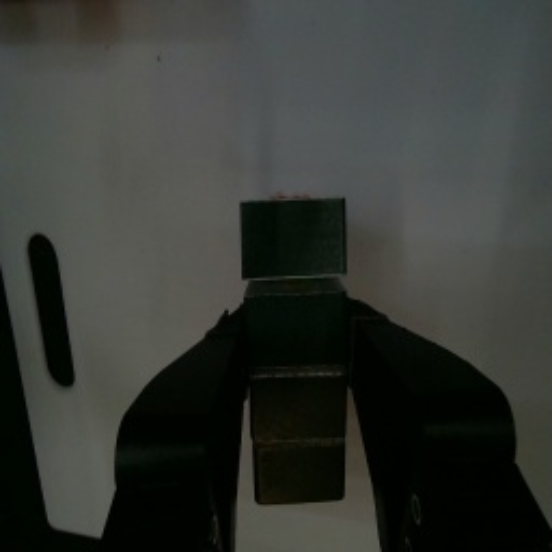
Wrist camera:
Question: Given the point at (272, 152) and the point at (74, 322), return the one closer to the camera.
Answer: The point at (272, 152).

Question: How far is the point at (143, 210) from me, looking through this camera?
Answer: 20.4cm.

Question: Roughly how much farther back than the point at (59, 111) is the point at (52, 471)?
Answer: 7.3cm.

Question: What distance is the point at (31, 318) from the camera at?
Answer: 24.0cm.

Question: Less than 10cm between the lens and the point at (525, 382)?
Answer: No.

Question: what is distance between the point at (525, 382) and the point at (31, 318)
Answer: 31.8cm.

